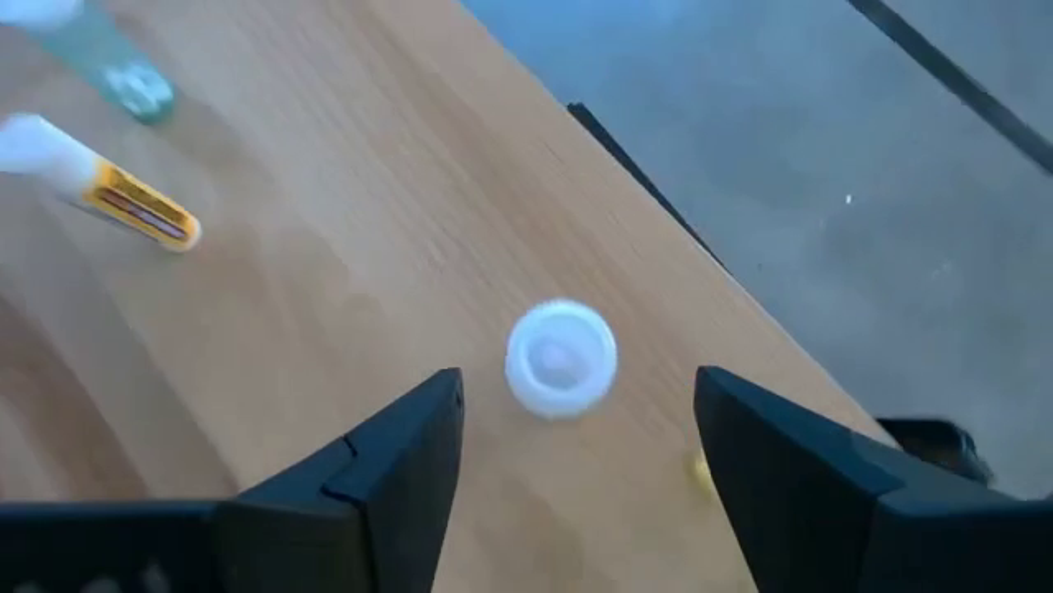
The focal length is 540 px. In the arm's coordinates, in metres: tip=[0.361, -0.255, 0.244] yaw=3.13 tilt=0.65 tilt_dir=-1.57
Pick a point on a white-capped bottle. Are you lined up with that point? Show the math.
White-capped bottle: at (561, 356)
Going straight down, the gripper lands at: (576, 408)
Error right in the image ~ -0.004 m
Error up in the image ~ 0.014 m
Image right, in the arm's axes = (cos(yaw), sin(yaw)) = (cos(3.13), sin(3.13)) = (-1.000, 0.012)
Image up, in the arm's axes = (-sin(yaw), cos(yaw)) = (-0.012, -1.000)
Move = error right * image right + error up * image up = -0.004 * (-1.000, 0.012) + 0.014 * (-0.012, -1.000) = (0.004, -0.014) m
Goal = tip + move = (0.361, -0.255) + (0.004, -0.014) = (0.365, -0.269) m
Length of the move = sqrt(0.004**2 + (-0.014)**2) = 0.015 m
Lined up (within 0.02 m)? 0.015 < 0.02, so yes
